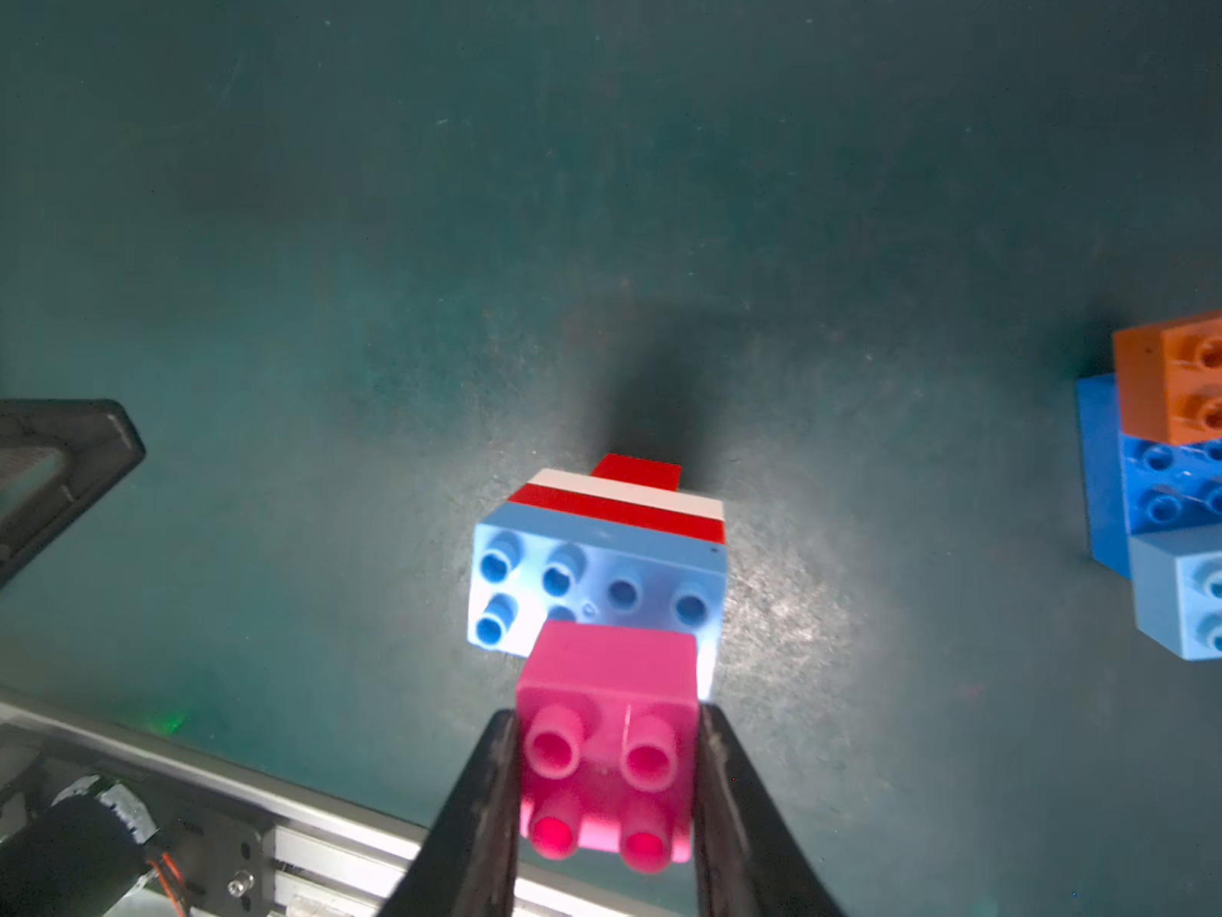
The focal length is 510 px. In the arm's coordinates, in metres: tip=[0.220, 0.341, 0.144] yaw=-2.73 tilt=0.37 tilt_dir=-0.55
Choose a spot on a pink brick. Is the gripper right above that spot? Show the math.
Pink brick: at (606, 683)
Spot straight below the gripper: (589, 746)
Offset right in the picture ≈ 0.004 m
Offset up in the picture ≈ 0.017 m
Picture right, in the arm's axes = (cos(yaw), sin(yaw)) = (cos(-2.73), sin(-2.73)) = (-0.916, -0.400)
Picture up, in the arm's axes = (-sin(yaw), cos(yaw)) = (0.400, -0.916)
Move = offset right * picture right + offset up * picture up = 0.004 * (-0.916, -0.400) + 0.017 * (0.400, -0.916) = (0.003, -0.017) m
Target = tip + move = (0.220, 0.341) + (0.003, -0.017) = (0.223, 0.324) m
Length of the move = sqrt(0.003^2 + (-0.017)^2) = 0.017 m
Lined up (within 0.02 m)? 0.017 < 0.02, so yes
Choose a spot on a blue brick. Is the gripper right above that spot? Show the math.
Blue brick: at (1175, 485)
Spot straight below the gripper: (589, 746)
Offset right in the picture ≈ 0.166 m
Offset up in the picture ≈ 0.031 m
Picture right, in the arm's axes = (cos(yaw), sin(yaw)) = (cos(-2.73), sin(-2.73)) = (-0.916, -0.400)
Picture up, in the arm's axes = (-sin(yaw), cos(yaw)) = (0.400, -0.916)
Move = offset right * picture right + offset up * picture up = 0.166 * (-0.916, -0.400) + 0.031 * (0.400, -0.916) = (-0.140, -0.095) m
Target = tip + move = (0.220, 0.341) + (-0.140, -0.095) = (0.080, 0.246) m
Length of the move = sqrt((-0.140)^2 + (-0.095)^2) = 0.169 m
Lined up (within 0.02 m)? 0.169 >= 0.02, so no
